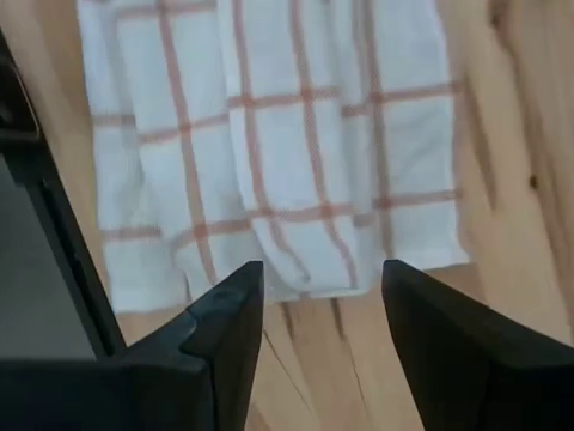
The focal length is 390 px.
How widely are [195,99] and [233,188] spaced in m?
0.055

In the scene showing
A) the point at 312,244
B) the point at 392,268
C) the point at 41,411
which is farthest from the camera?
the point at 312,244

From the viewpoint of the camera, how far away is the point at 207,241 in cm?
21.4

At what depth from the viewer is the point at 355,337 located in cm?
24.7

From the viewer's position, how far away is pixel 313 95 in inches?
8.31

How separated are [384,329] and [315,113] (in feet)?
0.465

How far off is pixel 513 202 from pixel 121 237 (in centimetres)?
24.2

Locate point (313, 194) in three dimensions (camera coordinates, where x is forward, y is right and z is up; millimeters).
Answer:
(207, 14, 11)

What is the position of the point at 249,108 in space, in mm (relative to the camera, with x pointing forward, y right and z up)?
(207, -20, 57)

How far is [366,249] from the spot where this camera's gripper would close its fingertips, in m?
0.119

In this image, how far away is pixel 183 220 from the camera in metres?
0.215

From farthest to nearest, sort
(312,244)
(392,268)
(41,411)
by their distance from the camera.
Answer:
(312,244) → (392,268) → (41,411)

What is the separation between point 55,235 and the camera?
22.8 centimetres

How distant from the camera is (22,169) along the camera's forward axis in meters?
0.219

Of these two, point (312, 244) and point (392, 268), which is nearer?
point (392, 268)

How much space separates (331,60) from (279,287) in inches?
5.11

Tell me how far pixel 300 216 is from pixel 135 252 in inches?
3.78

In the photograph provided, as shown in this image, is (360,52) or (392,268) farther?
(360,52)

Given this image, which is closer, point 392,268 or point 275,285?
point 392,268

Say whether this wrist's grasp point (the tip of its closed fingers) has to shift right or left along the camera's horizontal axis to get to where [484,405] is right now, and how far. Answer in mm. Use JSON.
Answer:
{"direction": "right", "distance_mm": 21}

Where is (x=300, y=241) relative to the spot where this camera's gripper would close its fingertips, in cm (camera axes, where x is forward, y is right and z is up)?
(9.4, -0.4, 0.5)

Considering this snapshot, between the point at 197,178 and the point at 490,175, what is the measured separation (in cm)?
18.0

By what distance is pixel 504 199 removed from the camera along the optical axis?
24.6 cm

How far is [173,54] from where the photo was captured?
21.4 centimetres

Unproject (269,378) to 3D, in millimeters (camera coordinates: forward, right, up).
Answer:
(245, -11, -103)

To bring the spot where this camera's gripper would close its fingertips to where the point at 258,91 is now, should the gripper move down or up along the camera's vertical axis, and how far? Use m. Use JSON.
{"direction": "up", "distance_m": 0.085}

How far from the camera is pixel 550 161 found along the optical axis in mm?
246
